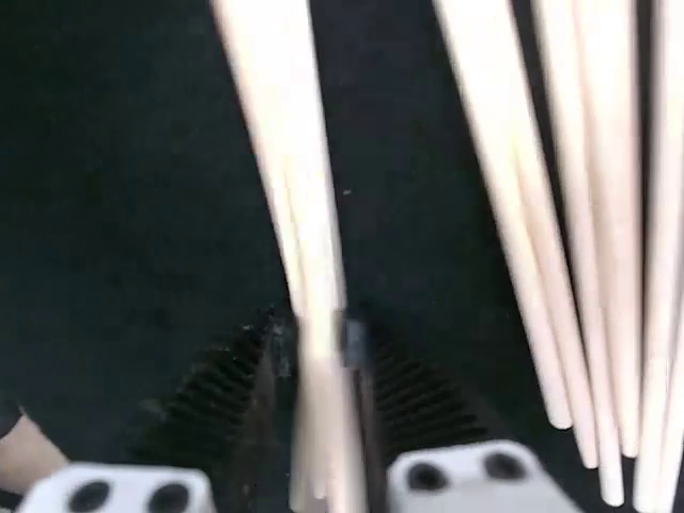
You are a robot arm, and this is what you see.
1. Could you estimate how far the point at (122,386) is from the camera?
135 mm.
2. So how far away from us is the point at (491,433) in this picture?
85 mm.
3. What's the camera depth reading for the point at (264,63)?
92 mm.
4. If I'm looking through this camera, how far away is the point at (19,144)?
103 mm.
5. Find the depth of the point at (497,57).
92 mm.
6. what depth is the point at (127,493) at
71 mm.
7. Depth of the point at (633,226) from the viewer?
108 mm.
